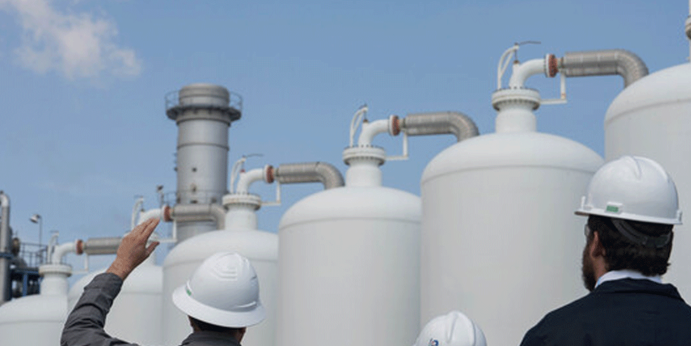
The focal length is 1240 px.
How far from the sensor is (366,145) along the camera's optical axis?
811 inches

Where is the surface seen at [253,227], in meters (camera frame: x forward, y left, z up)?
(23.63, 1.75, -1.04)

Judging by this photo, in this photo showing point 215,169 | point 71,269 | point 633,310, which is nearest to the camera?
point 633,310

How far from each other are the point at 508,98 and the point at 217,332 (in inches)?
536

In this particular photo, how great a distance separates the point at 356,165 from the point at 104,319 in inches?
627

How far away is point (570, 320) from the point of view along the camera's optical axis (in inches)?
114

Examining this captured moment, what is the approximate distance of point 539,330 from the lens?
2910 mm

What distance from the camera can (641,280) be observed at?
3.02 m

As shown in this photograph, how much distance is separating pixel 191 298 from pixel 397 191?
1525 centimetres

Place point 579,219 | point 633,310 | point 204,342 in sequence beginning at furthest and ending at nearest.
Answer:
point 579,219, point 204,342, point 633,310

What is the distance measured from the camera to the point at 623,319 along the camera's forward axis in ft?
9.49

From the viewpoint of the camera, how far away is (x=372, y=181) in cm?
2004

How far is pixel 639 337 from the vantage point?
2.86m

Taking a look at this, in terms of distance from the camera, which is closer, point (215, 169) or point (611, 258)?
point (611, 258)

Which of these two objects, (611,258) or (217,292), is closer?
(611,258)

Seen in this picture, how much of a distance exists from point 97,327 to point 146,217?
2457cm

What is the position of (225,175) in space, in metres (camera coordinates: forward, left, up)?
(37.24, 3.60, -0.08)

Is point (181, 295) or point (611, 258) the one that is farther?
point (181, 295)

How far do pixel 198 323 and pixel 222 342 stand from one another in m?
0.14

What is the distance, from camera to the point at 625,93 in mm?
14759

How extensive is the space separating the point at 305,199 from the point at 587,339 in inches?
661

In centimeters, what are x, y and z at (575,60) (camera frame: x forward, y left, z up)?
(1868, -346, 169)

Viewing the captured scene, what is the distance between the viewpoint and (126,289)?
82.7 feet
